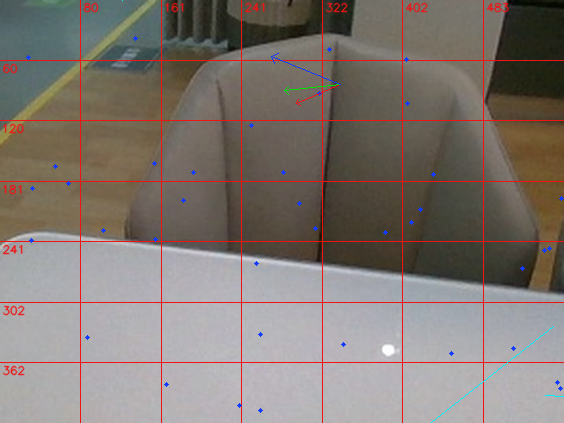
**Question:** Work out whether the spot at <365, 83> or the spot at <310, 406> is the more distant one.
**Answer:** the spot at <365, 83>

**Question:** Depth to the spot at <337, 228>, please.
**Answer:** approx. 35.3 inches

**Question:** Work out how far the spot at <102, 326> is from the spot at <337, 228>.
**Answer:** approx. 12.3 inches

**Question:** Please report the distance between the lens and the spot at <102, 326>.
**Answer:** approx. 27.9 inches

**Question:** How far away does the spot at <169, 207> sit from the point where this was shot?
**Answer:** approx. 34.1 inches

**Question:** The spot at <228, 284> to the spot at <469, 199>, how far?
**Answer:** approx. 10.9 inches

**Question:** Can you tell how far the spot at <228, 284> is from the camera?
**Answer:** approx. 31.6 inches

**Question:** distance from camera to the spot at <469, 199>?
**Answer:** approx. 33.5 inches

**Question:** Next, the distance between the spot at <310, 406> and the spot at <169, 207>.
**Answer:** approx. 12.9 inches

